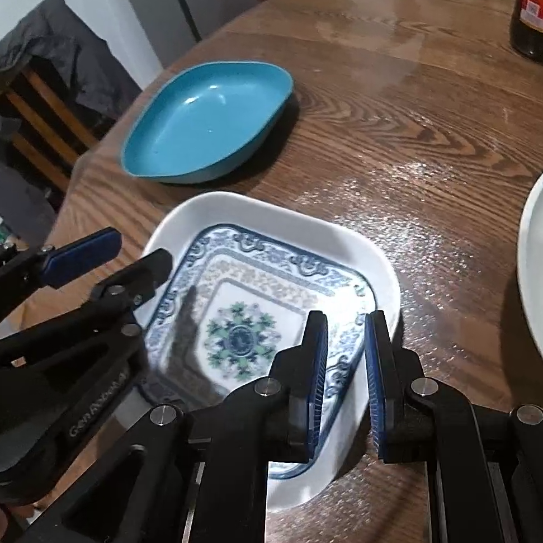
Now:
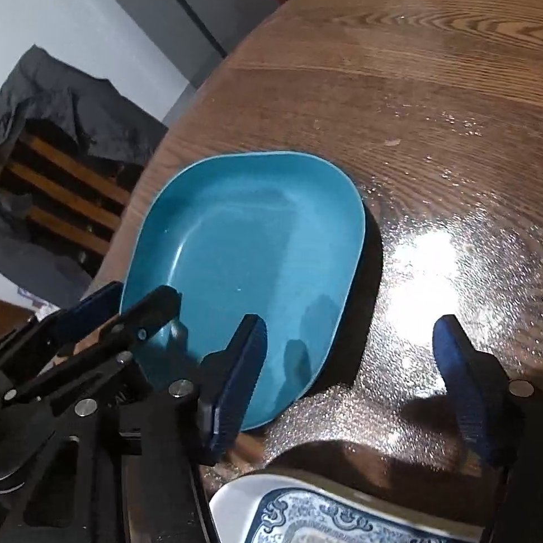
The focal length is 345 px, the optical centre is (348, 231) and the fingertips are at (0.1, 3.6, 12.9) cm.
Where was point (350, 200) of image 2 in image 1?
[286, 84]
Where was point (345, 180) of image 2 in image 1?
[287, 76]
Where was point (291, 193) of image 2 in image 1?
[250, 85]
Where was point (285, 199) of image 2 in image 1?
[246, 88]
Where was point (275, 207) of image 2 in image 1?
[238, 92]
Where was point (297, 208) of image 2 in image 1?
[252, 92]
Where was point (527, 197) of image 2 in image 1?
[391, 97]
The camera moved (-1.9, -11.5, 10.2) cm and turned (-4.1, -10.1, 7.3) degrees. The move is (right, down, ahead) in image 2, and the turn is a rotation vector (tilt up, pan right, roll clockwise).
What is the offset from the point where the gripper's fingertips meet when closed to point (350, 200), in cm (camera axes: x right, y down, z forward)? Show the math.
Match in image 1: (286, 84)
Lens distortion: too large to triangulate
Depth: about 14.3 cm
Right of the camera = (x - centre x) * depth / focal length = (350 - 348) * 14.3 / 345 = 0.1 cm
Down from the camera = (y - centre y) * depth / focal length = (200 - 231) * 14.3 / 345 = -1.3 cm
From the fingertips = (right, down, depth) - fingertips = (0.1, -1.3, 14.3) - (0.1, 3.6, 12.9) = (0.0, -4.9, 1.4) cm
Would closing now pinch that exact spot? no
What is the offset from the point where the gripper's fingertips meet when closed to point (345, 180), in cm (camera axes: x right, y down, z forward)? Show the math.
Match in image 1: (287, 76)
Lens distortion: too large to triangulate
Depth: about 14.3 cm
Right of the camera = (x - centre x) * depth / focal length = (345 - 348) * 14.3 / 345 = -0.1 cm
Down from the camera = (y - centre y) * depth / focal length = (180 - 231) * 14.3 / 345 = -2.1 cm
From the fingertips = (right, down, depth) - fingertips = (-0.1, -2.1, 14.3) - (0.1, 3.6, 12.9) = (-0.2, -5.7, 1.4) cm
Would closing now pinch that exact spot? no
